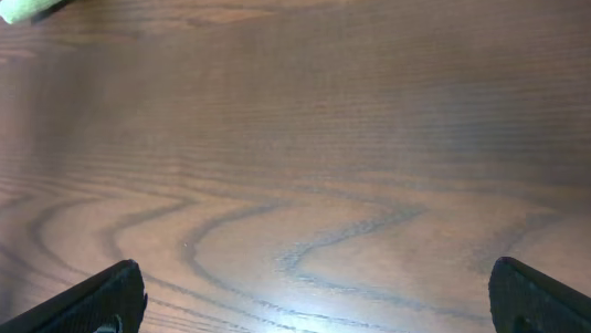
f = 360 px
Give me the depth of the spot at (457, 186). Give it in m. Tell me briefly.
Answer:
0.241 meters from the camera.
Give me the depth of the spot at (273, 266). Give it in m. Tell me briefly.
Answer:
0.283 meters from the camera.
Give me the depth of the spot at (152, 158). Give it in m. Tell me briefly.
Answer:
0.357 meters from the camera.
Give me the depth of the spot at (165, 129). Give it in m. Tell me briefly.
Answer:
0.358 meters from the camera.
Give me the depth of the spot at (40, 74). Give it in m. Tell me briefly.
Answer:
0.462 meters from the camera.
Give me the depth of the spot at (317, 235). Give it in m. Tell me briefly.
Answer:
0.274 meters from the camera.
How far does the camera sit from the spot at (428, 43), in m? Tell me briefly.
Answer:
Roughly 0.271 meters from the viewpoint.
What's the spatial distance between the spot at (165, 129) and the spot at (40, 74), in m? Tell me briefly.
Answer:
Just about 0.236 meters.
